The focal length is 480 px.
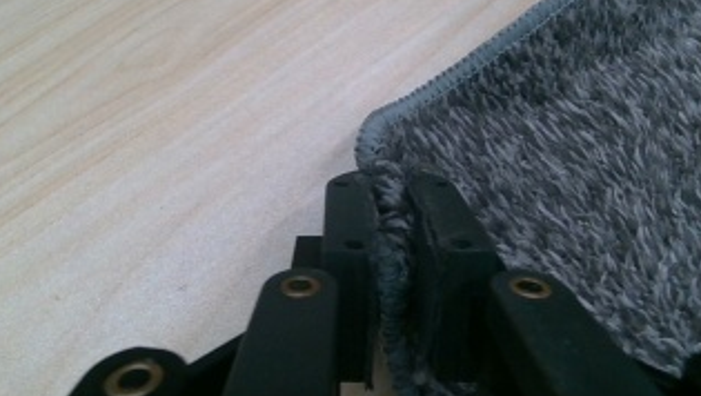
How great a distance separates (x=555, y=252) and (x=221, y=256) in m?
0.073

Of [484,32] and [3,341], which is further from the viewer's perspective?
[484,32]

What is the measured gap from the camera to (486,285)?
0.242ft

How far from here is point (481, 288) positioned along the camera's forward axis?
0.248 feet

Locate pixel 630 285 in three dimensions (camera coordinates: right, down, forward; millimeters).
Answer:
(54, 17, 94)

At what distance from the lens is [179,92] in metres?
0.133

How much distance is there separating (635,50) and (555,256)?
0.066 meters

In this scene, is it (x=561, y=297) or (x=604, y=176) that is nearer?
(x=561, y=297)

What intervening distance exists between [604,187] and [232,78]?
98 mm

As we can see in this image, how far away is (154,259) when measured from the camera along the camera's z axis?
0.114 m

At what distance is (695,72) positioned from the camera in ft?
0.391

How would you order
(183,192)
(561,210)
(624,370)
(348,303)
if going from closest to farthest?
(624,370) < (348,303) < (561,210) < (183,192)

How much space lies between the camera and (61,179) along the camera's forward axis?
123 millimetres

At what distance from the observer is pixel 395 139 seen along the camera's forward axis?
10.4 cm

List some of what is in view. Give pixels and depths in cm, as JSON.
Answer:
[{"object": "mat", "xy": [628, 145], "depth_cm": 10.6}]

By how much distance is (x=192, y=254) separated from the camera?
11.5 cm

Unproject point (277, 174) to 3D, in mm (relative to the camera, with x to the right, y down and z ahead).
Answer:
(-19, -6, 123)

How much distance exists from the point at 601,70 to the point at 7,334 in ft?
0.503
